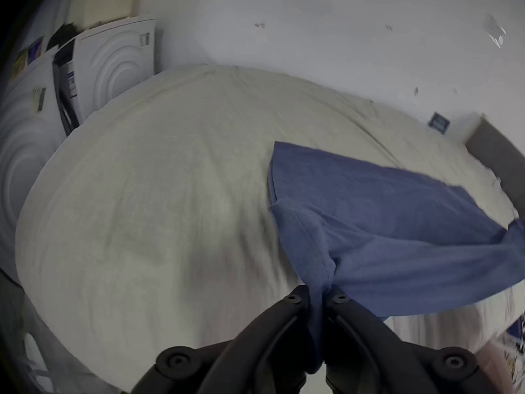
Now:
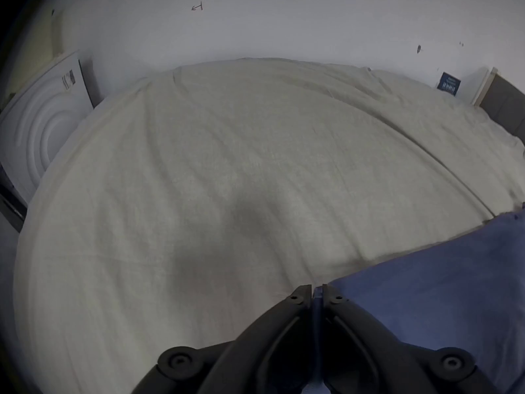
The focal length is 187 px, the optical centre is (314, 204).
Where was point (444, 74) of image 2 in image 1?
[435, 113]
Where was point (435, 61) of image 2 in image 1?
[430, 103]
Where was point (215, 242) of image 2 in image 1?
[268, 145]
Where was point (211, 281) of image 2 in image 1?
[264, 155]
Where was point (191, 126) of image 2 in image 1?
[256, 105]
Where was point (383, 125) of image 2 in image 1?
[359, 130]
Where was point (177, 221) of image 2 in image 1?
[251, 136]
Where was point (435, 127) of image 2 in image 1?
[400, 141]
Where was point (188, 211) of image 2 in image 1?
[257, 134]
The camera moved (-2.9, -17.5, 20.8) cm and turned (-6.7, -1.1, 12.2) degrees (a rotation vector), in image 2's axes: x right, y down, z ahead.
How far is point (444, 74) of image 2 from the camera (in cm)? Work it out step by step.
Match in image 1: (435, 113)
Lens distortion: too large to triangulate
Depth ~ 70.8 cm
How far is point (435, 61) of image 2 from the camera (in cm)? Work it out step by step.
Match in image 1: (430, 103)
Lens distortion: too large to triangulate
Depth ~ 65.6 cm
